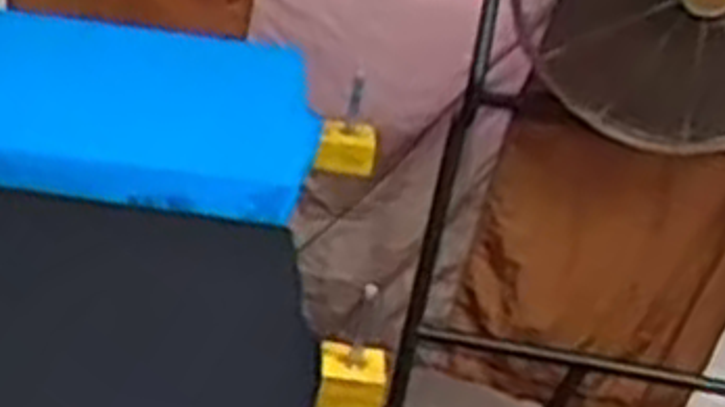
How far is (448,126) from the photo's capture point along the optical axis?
2.081 m

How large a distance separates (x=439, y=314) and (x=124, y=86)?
0.887 m

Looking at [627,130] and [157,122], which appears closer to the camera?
[157,122]

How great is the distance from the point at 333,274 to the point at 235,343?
102.6cm

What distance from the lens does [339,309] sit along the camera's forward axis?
2.204 meters

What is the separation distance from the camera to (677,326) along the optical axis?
2.420 metres

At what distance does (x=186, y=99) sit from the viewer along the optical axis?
1583 millimetres

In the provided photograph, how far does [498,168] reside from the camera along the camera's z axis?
2171mm

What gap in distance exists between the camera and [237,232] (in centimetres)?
138.6

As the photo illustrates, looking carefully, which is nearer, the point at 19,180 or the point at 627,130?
the point at 19,180

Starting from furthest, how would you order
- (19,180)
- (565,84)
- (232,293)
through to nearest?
(565,84) → (19,180) → (232,293)

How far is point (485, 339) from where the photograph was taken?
2.268 metres

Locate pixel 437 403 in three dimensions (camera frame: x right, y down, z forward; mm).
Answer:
(136, 364, 2588)

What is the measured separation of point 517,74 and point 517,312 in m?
0.491

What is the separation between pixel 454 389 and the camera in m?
2.530

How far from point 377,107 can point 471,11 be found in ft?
0.977

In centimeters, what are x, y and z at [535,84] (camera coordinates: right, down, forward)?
(23.6, -16.3, 201.8)

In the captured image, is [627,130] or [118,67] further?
[627,130]

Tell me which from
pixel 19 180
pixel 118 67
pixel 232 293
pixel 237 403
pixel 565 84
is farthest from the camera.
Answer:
pixel 565 84

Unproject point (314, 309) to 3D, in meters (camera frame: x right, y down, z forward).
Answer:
(-0.075, 0.166, 2.214)

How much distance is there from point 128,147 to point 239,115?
140mm

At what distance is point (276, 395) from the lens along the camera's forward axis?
1149mm

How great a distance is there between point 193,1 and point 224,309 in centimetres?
105.0
